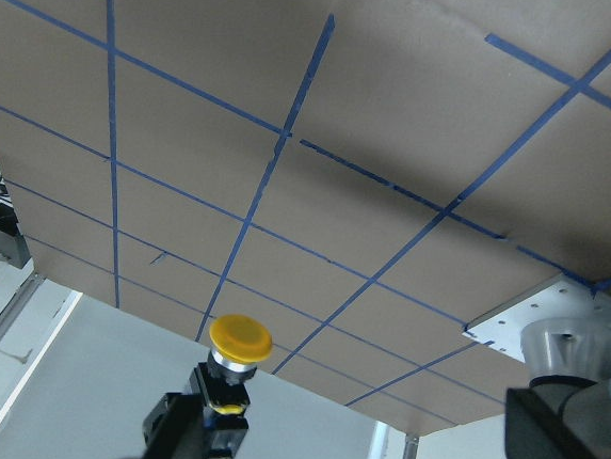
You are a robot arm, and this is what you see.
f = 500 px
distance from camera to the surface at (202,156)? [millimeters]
737 mm
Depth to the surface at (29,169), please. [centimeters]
90.7 cm
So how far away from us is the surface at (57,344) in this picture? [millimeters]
2318 mm
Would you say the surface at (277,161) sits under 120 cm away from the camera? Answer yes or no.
Yes
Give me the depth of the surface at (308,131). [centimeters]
63.3 cm
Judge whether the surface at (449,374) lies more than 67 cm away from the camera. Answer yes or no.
Yes
